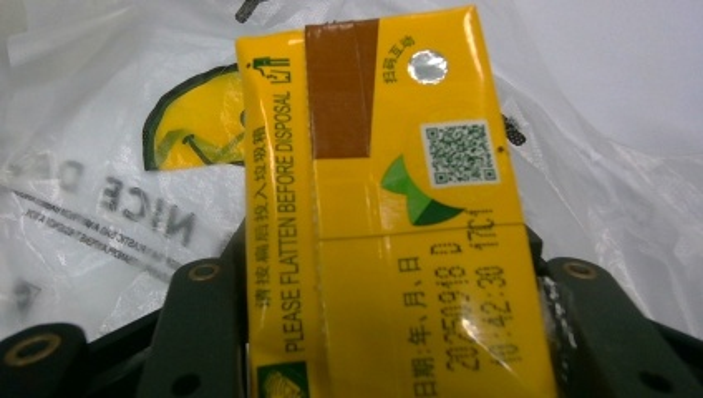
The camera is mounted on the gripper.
**Tell me the distance from the viewpoint to the yellow carton at pixel x=390, y=208. Measure in centimetres.**
approx. 6.5 cm

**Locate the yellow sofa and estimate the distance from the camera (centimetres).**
yellow sofa not visible

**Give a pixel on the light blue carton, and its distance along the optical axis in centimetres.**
not in view

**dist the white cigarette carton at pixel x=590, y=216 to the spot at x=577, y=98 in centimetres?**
not in this picture

